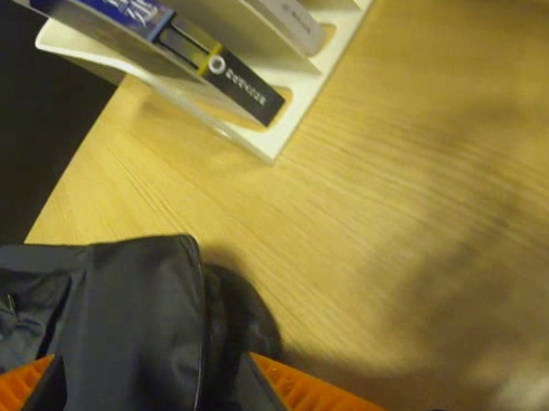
Is the surface at [259, 147] at a shallower depth than the surface at [418, 239]?
Answer:
Nope
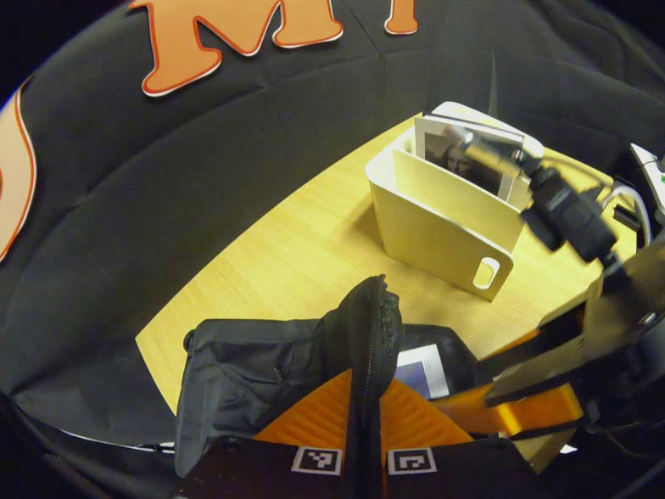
Is the surface at [324, 394] at a shallower depth than the bookshelf located at [444, 219]?
Answer:
Yep
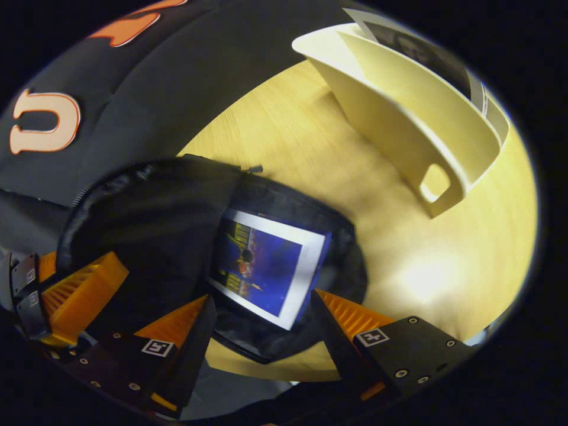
Is the surface at [164, 323] at a shallower depth than the surface at [191, 138]?
Answer:
Yep
